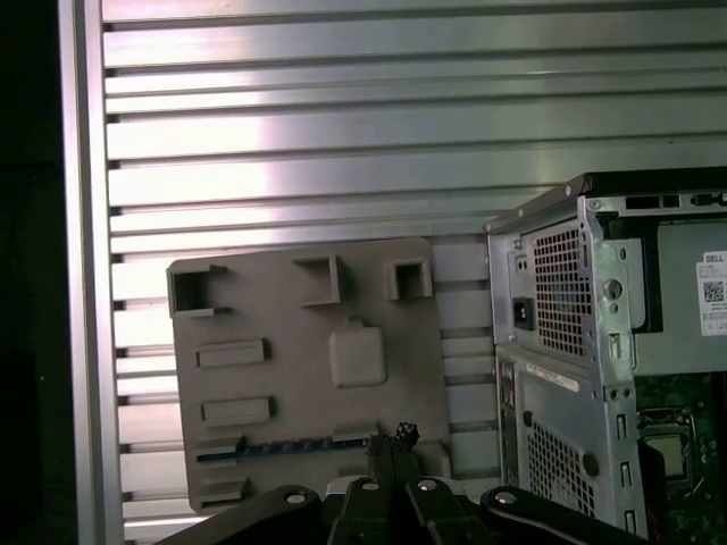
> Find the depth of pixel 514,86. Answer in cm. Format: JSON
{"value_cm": 38.9}
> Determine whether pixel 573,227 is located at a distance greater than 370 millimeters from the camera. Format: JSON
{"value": false}
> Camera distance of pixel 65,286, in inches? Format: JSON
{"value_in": 45.5}
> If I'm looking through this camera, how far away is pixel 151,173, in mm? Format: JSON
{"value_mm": 379}
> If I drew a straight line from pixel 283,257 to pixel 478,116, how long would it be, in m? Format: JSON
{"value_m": 0.207}
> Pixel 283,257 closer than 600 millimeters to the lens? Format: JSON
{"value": true}
